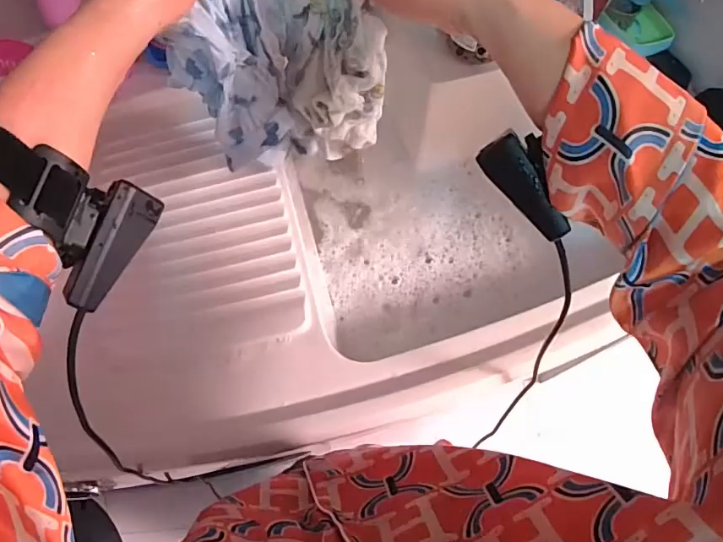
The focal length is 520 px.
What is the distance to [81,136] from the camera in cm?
20.1

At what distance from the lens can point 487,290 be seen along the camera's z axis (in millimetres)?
615

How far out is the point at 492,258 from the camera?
0.63 m

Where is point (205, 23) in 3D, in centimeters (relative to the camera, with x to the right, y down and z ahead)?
(-9.6, -15.7, 29.2)

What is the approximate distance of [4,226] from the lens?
16.7cm

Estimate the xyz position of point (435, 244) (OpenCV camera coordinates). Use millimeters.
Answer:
(91, -31, 635)

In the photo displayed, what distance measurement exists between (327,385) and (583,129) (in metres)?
0.32

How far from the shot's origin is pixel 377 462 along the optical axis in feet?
1.17

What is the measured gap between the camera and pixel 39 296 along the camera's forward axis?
198mm

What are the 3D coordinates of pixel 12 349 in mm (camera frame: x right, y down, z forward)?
(-136, 37, 172)

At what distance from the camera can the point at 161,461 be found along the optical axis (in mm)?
426

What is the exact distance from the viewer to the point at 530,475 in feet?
0.86

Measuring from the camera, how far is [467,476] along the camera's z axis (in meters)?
0.30
